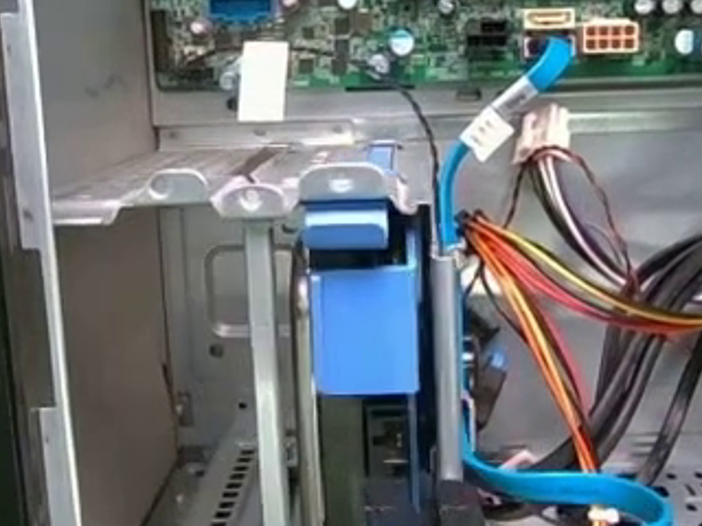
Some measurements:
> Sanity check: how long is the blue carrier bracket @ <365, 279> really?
4.0 cm
